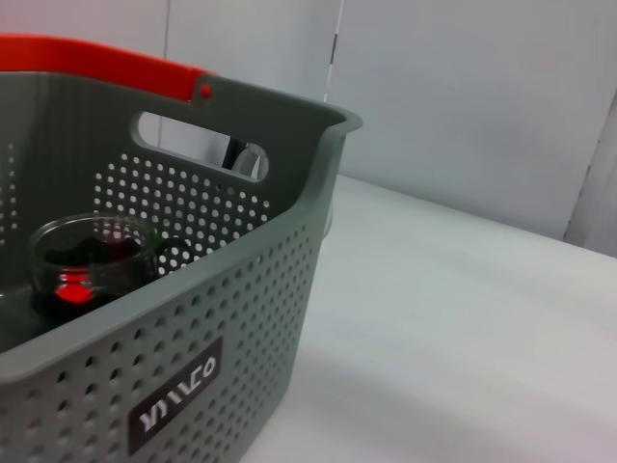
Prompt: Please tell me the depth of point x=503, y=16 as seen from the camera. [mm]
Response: 782

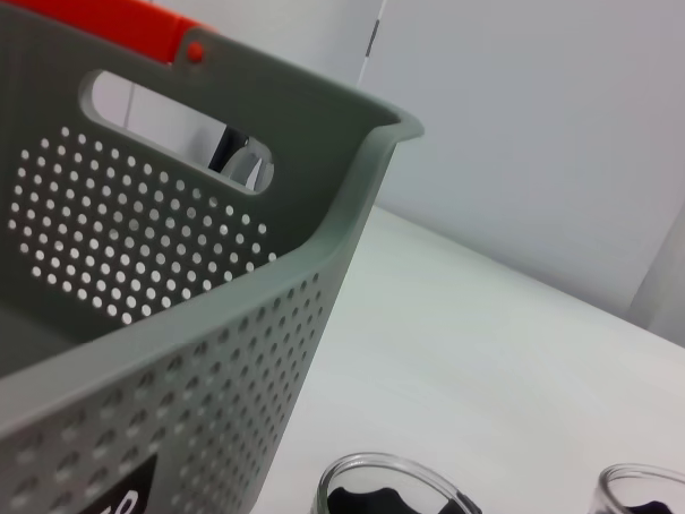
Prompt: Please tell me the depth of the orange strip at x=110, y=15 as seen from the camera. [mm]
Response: 333

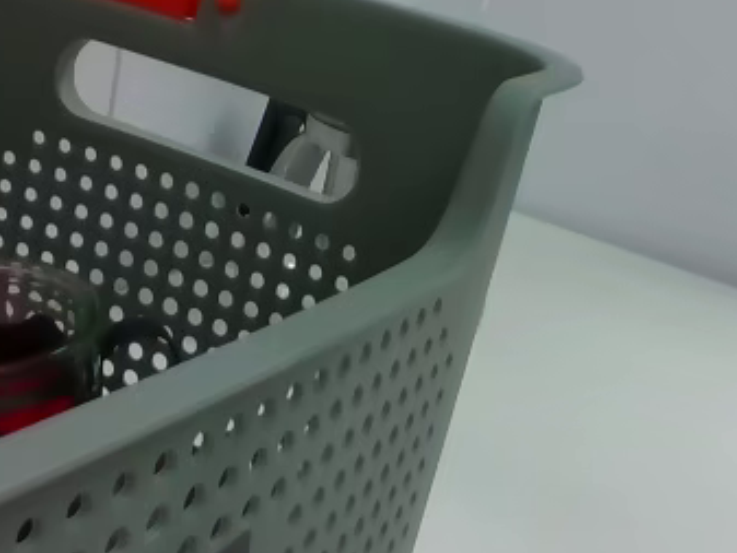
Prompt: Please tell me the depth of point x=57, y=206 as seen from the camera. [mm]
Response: 448

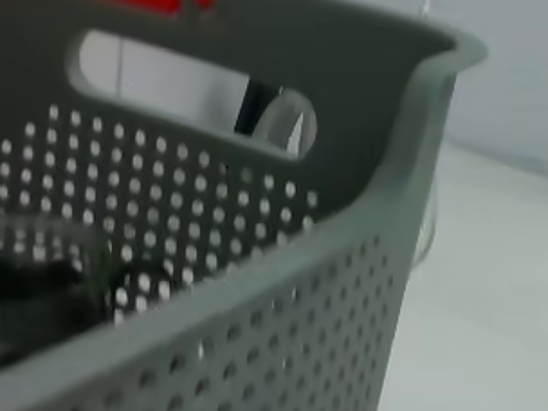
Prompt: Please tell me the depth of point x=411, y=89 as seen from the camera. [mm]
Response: 303

